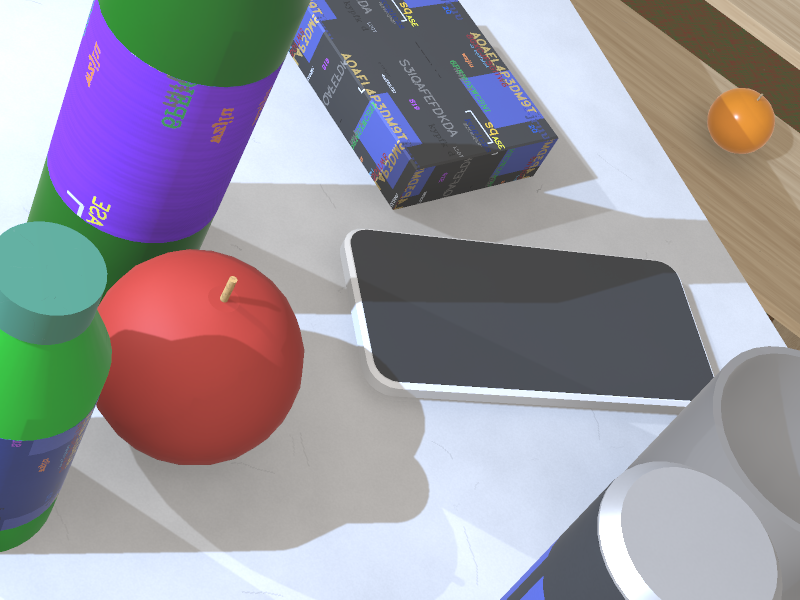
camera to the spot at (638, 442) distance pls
Around 57.7 cm
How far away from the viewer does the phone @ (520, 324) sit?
Around 57.9 cm
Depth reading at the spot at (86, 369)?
Around 39.8 cm
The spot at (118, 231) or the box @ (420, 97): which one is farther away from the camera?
The box @ (420, 97)
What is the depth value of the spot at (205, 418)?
Around 45.2 cm
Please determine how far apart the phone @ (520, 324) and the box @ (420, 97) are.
Around 10.4 cm
